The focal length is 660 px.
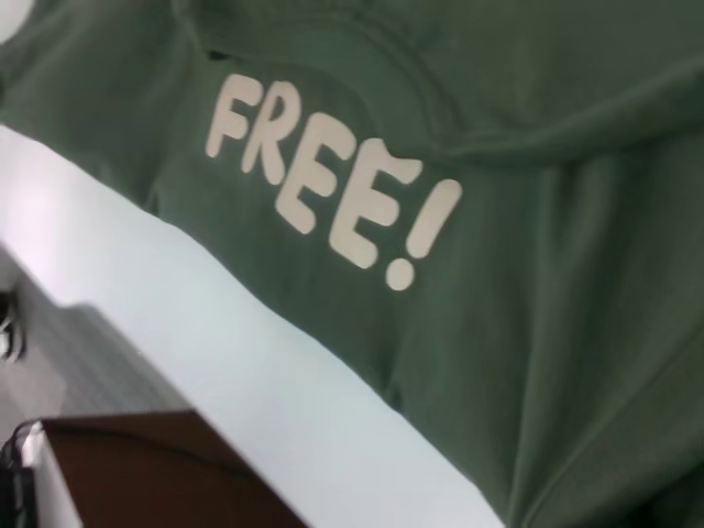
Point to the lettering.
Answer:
(330, 182)

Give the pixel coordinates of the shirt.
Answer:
(549, 275)

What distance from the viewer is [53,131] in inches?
21.24

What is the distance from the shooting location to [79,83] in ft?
1.688

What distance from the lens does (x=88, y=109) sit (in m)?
0.505

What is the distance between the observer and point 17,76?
59.6 cm

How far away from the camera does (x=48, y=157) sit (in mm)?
566

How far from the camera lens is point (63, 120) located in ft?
1.732

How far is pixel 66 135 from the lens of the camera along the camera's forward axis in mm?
524

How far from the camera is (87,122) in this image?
1.656 ft
